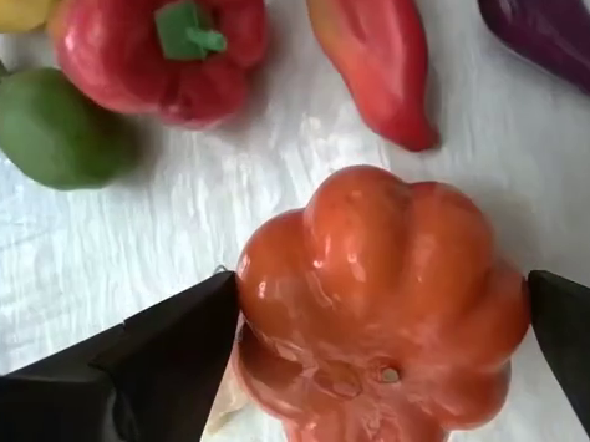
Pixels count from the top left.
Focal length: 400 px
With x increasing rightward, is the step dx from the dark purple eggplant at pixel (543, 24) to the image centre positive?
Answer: no
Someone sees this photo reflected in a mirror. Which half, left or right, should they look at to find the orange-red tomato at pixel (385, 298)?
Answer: left
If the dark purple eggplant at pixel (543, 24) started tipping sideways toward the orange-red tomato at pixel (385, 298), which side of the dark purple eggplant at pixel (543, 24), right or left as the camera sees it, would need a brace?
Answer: left
